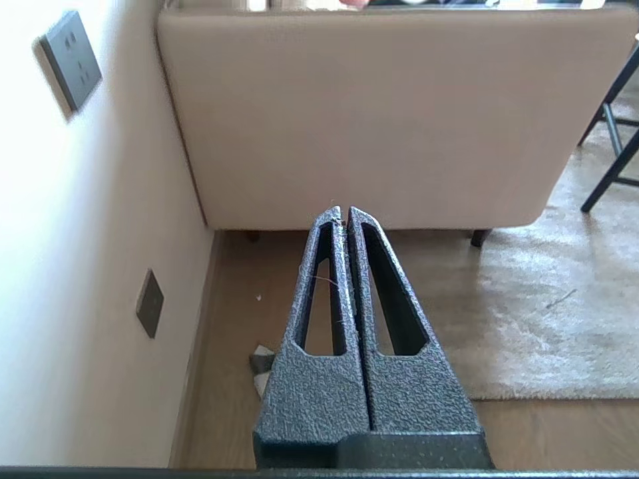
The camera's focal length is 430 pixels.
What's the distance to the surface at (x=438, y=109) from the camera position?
Looks like 85.3 centimeters.
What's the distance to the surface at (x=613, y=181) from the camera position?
Looks like 127.7 centimeters.
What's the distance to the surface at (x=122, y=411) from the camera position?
Looks like 58.9 centimeters.
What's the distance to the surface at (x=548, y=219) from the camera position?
Looks like 133.4 centimeters.
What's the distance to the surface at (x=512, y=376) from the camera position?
Looks like 100.0 centimeters.
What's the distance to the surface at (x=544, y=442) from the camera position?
Looks like 91.4 centimeters.
